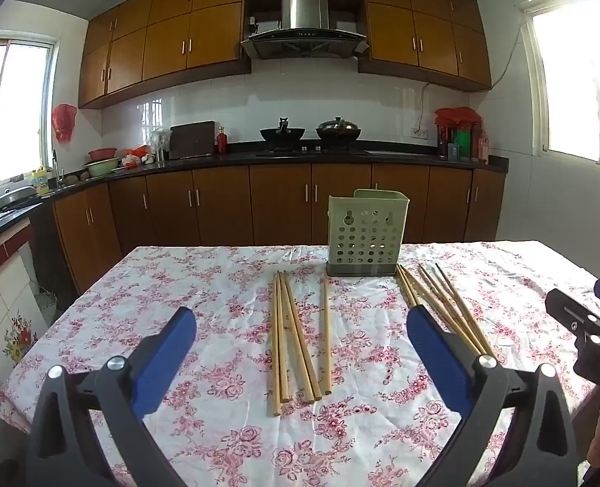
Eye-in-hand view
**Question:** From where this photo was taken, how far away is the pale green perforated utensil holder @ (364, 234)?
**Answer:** 413 millimetres

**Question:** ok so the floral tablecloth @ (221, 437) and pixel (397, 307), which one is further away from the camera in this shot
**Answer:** Pixel (397, 307)

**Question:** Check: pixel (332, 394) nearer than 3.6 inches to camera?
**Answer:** Nope

